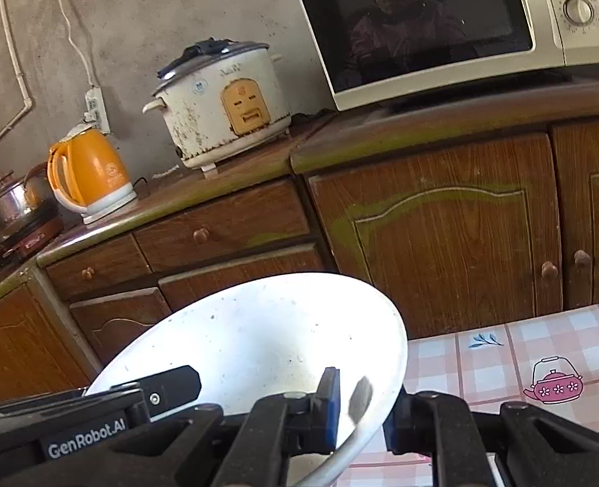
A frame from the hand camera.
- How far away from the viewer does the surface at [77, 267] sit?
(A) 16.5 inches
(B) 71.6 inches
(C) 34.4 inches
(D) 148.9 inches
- C
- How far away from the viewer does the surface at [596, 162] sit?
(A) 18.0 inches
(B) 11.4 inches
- A
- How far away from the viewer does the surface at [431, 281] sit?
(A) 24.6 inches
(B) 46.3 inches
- A
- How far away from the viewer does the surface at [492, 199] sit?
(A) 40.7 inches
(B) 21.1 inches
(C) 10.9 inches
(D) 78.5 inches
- B
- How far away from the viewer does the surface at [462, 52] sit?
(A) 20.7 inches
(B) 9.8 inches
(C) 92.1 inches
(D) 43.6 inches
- A
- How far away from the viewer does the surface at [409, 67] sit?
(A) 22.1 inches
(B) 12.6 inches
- A
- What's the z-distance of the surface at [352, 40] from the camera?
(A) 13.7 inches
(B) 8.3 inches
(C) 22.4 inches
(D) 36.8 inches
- C
